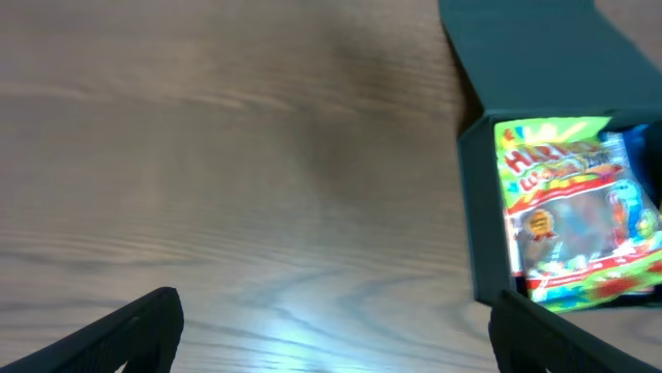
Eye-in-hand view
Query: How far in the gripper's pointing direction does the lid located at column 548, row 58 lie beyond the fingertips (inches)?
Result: About 12.3 in
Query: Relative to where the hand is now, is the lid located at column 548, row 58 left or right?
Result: Right
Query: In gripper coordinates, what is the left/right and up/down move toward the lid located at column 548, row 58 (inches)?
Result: 9.1 in right / 1.5 in up
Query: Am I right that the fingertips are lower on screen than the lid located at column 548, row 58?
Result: Yes
